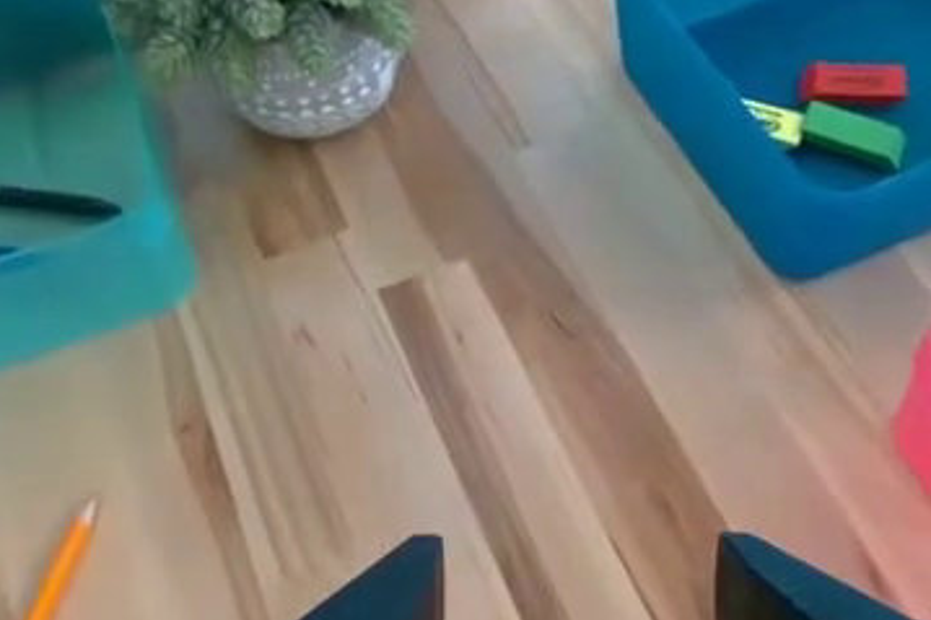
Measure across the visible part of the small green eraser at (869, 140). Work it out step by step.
Physical size ≈ 4.8 cm
Endpoints: (805, 119), (904, 152)
Apparent size = √((904 - 805)² + (152 - 119)²) = 104 px
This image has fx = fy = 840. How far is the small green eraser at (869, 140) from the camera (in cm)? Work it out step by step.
Depth = focal length · physical size / apparent size = 840 · 4.8 / 104 = 38.8 cm
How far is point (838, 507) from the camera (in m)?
0.330
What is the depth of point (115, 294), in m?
0.363
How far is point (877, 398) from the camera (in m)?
0.350
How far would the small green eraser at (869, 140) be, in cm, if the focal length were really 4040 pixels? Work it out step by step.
Depth = focal length · physical size / apparent size = 4040 · 4.8 / 104 = 186.5 cm
